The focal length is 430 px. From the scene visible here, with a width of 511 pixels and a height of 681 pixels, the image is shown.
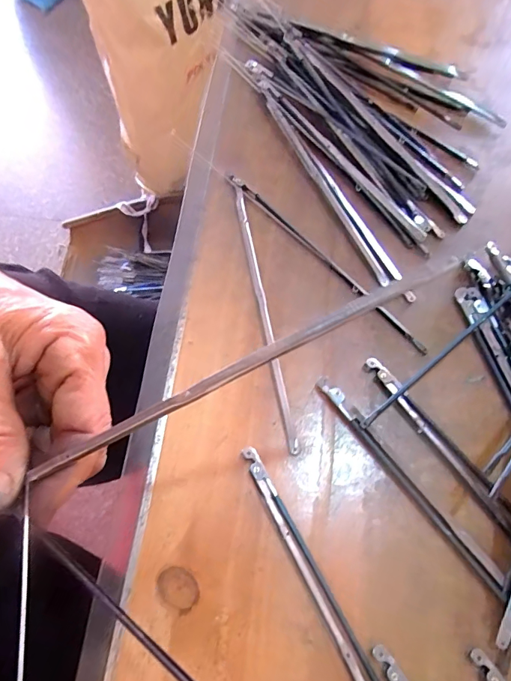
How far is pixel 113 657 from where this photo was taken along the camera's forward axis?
0.555ft

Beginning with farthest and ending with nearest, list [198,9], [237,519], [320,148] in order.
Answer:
[198,9] > [320,148] > [237,519]

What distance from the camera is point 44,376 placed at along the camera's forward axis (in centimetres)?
17.0

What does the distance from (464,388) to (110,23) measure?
79.2 centimetres

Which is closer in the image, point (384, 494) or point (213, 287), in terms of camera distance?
point (384, 494)

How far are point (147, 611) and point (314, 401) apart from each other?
0.424 feet

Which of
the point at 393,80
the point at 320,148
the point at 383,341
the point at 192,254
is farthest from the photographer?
the point at 393,80

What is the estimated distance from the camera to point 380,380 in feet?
0.76

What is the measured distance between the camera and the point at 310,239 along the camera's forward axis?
278mm

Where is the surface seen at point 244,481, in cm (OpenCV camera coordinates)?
(-0.5, 7.1, 20.7)

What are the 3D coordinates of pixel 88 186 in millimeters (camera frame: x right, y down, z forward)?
(-420, -372, 1136)

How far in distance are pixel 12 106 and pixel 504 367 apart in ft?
6.39

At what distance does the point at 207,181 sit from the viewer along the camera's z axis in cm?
30.5

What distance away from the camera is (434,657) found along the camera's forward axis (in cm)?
17.3

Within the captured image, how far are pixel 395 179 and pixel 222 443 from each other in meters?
0.21

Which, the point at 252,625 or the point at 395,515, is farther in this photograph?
the point at 395,515

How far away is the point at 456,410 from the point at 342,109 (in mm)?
220

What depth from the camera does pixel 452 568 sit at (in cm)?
19.0

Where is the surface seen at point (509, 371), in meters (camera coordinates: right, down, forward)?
(0.136, 0.019, 0.235)

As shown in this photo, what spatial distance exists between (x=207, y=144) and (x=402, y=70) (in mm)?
156

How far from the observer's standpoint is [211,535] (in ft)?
0.64

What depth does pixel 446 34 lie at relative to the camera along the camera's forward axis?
391 millimetres

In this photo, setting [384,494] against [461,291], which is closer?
[384,494]
